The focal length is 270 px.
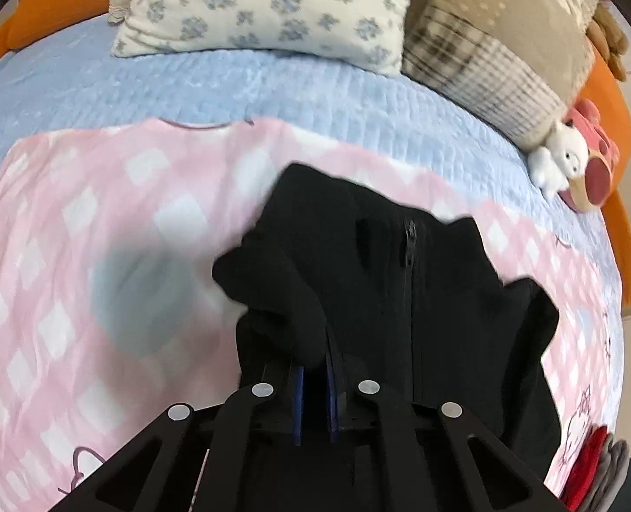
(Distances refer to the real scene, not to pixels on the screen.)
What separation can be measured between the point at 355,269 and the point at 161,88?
261mm

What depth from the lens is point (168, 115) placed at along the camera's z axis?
20.1 cm

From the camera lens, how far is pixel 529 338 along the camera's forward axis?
0.648ft

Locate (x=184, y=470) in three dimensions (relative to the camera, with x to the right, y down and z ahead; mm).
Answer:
(-33, 53, 47)

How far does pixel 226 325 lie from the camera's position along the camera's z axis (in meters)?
0.171

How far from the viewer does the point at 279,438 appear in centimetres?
6.1

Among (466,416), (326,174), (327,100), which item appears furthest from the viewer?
(327,100)

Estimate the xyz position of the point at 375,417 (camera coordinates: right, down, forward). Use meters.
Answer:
(0.018, 0.046, 0.067)

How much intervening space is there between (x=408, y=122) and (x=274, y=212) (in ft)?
0.742

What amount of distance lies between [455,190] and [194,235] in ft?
0.893

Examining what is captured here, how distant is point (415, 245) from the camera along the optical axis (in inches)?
7.28

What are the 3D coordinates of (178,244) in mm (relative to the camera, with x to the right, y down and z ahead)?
(-95, -9, 174)

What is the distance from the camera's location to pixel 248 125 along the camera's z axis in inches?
8.59

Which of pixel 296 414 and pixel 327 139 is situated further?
pixel 327 139

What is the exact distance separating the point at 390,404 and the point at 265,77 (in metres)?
0.310

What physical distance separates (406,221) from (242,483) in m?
0.185

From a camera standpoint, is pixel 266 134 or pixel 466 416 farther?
pixel 266 134

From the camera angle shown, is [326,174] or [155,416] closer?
[155,416]

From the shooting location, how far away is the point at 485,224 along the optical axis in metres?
0.281

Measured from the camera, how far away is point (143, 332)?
0.151m

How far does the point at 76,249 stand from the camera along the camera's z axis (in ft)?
0.484

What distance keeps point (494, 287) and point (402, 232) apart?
0.342ft

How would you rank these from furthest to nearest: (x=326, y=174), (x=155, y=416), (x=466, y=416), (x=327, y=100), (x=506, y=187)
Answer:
(x=506, y=187) > (x=327, y=100) > (x=326, y=174) > (x=155, y=416) > (x=466, y=416)
